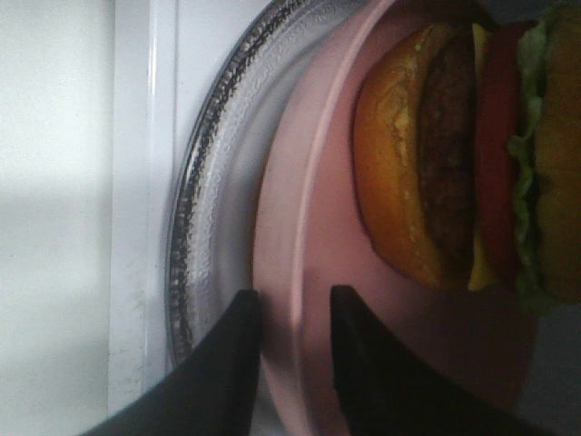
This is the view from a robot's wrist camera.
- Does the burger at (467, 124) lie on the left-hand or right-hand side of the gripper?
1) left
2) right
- 2)
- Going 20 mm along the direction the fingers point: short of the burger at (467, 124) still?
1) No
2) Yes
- 2)
